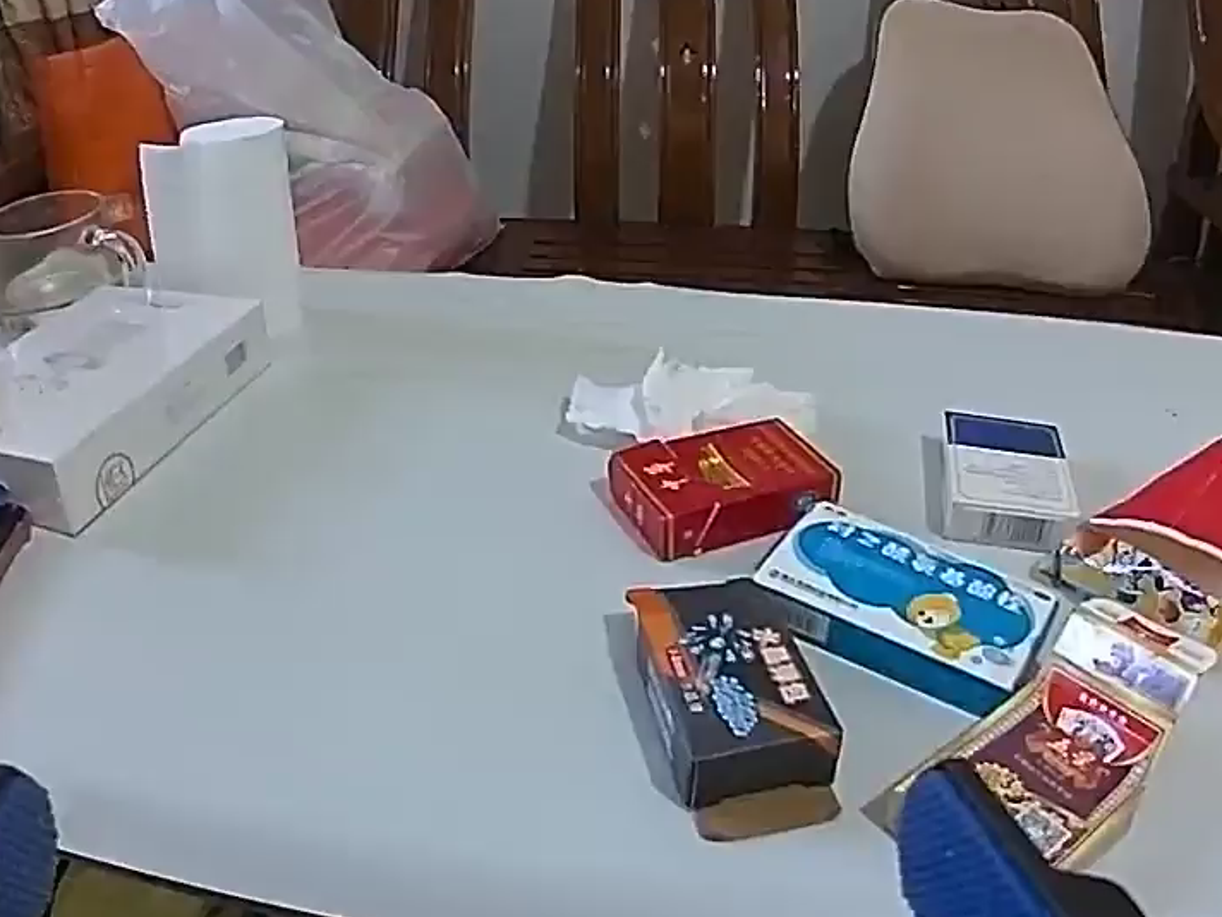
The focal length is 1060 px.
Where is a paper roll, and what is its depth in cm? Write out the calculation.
Pixel: (222, 212)
Opposite edges: (151, 236), (293, 224)
Apparent size = √((293 − 151)² + (236 − 224)²) = 143 px
Physical size ≈ 8.4 cm
Distance from the camera = focal length × physical size / apparent size = 1060 × 8.4 / 143 = 62.3 cm
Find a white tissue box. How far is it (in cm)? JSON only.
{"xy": [84, 409], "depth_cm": 47.9}
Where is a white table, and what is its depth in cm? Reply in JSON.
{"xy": [316, 658], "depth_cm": 38.7}
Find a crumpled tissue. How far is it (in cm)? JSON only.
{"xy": [685, 395], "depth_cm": 49.1}
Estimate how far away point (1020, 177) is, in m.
1.14
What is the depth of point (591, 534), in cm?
44.4
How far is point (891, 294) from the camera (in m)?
1.18
